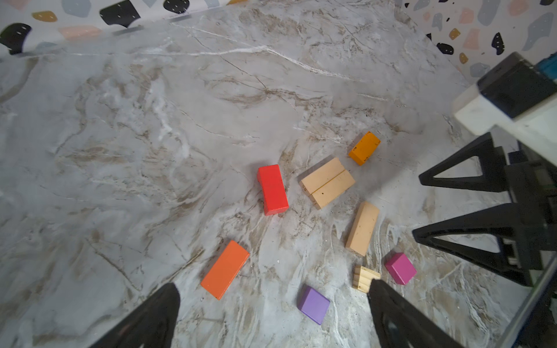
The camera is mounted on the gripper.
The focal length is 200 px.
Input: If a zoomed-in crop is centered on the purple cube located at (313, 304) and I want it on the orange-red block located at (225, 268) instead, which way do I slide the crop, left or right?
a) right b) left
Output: b
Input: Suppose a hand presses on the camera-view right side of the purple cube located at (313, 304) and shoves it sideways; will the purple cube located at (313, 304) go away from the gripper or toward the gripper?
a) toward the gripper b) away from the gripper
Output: a
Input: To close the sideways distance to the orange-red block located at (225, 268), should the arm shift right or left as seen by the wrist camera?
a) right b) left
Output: b
